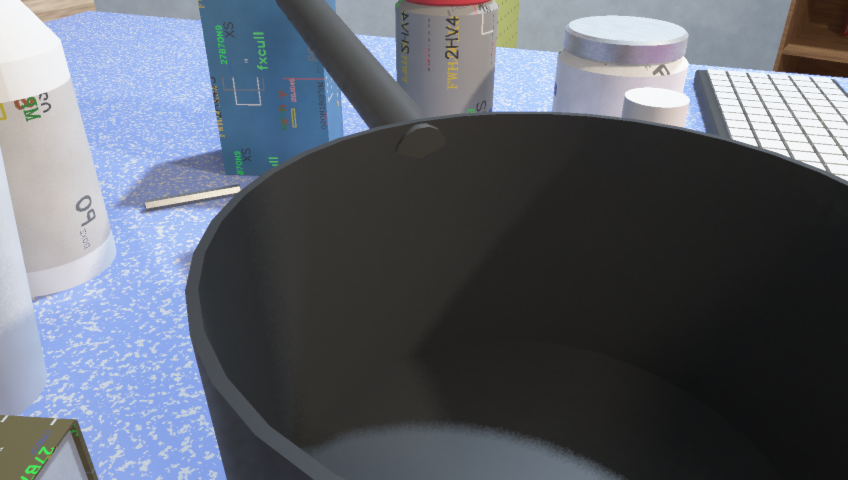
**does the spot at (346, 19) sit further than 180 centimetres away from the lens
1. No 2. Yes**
2. Yes

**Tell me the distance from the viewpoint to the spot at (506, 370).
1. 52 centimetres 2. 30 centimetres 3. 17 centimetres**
2. 30 centimetres

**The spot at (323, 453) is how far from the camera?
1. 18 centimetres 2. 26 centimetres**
2. 26 centimetres

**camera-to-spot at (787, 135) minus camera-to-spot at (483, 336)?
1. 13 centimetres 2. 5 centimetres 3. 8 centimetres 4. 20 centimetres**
4. 20 centimetres

